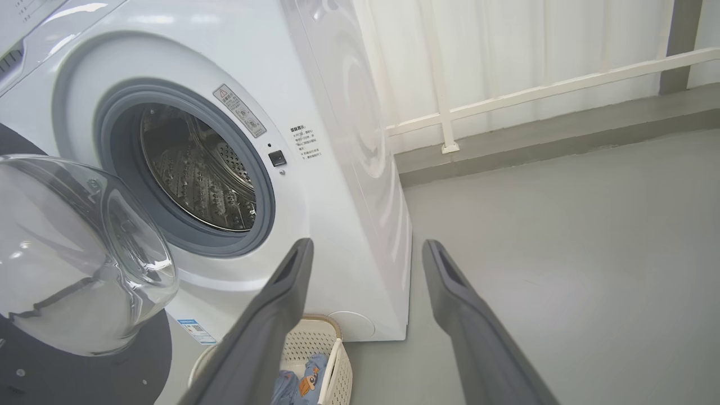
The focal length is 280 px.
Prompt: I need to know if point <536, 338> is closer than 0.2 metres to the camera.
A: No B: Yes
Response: A: No

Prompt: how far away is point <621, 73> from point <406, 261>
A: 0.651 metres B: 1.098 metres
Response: B: 1.098 metres

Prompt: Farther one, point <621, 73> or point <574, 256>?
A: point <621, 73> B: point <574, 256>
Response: A: point <621, 73>

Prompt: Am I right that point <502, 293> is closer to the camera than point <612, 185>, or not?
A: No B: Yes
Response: B: Yes

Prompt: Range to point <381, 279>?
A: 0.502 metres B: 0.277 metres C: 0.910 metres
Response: A: 0.502 metres

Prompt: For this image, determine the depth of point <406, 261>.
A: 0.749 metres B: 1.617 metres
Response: A: 0.749 metres

